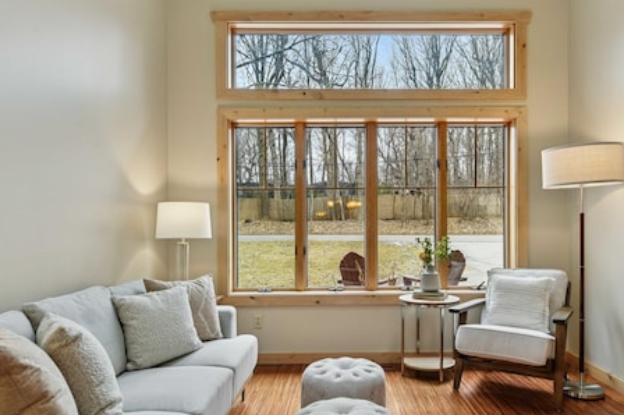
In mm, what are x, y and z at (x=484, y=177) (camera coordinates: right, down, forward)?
(1626, -281, 4264)

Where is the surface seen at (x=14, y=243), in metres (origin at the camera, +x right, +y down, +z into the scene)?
(-1.42, 0.17, 2.33)

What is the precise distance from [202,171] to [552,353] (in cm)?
319

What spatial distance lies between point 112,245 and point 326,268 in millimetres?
1856

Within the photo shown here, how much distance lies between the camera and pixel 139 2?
382 cm

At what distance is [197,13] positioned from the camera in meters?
4.33

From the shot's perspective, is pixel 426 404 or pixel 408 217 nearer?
pixel 426 404

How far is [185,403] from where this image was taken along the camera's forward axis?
2.08 m

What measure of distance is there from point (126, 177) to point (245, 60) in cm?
164

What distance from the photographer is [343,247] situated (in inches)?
170

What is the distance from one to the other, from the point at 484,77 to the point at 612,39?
3.51 ft

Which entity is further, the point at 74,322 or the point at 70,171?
the point at 70,171

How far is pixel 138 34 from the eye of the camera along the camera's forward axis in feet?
12.4

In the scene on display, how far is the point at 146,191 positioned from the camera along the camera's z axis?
387 centimetres

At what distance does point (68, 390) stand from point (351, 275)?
9.62ft

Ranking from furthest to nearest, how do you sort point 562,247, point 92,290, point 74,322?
point 562,247, point 92,290, point 74,322

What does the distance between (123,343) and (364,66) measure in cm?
307

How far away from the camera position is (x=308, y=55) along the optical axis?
14.3 ft

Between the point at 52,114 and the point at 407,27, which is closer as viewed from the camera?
the point at 52,114

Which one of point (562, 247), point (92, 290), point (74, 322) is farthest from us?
point (562, 247)

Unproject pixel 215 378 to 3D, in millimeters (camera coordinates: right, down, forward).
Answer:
(-497, 886, 2404)

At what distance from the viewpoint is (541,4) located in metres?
4.13

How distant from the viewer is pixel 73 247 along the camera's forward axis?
2807 millimetres
